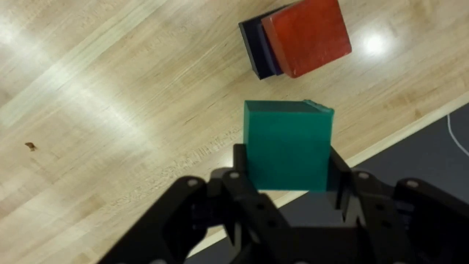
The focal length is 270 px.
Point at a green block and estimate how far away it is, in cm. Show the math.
Location: (287, 143)
Edges: (244, 143), (330, 146)
Span in the image = √((330 − 244)² + (146 − 143)²) = 86 px
True span ≈ 4.6 cm
Distance from the camera = focal length × true span / span in the image = 270 × 4.6 / 86 = 14.4 cm
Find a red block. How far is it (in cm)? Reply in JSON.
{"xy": [311, 36], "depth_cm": 20.1}
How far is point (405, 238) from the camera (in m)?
0.080
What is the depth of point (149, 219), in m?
0.094
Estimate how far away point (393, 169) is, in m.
0.471
